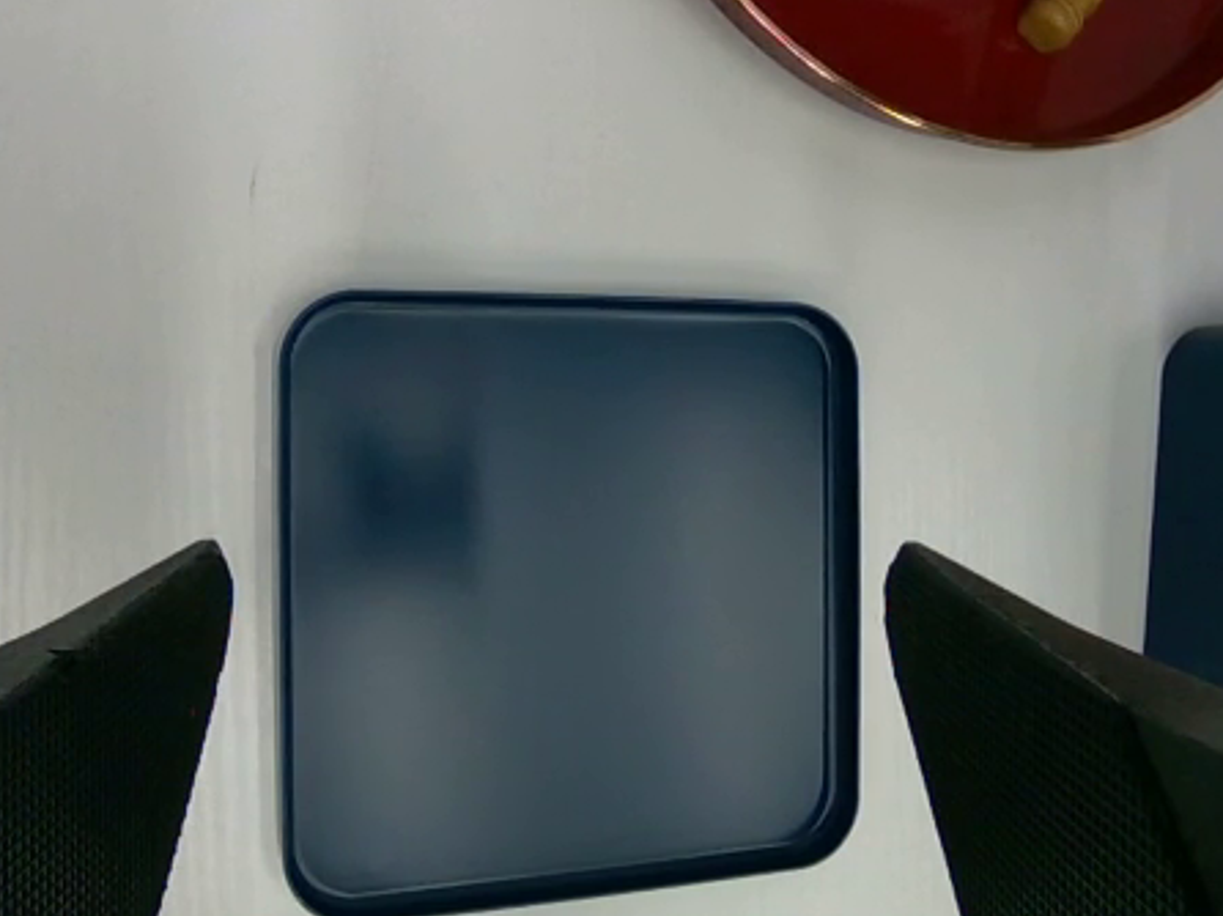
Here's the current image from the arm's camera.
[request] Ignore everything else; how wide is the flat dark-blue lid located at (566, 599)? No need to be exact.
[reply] about 7 in
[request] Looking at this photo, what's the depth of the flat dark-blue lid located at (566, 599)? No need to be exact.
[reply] about 13 in
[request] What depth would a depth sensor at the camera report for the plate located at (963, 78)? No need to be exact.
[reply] about 15 in
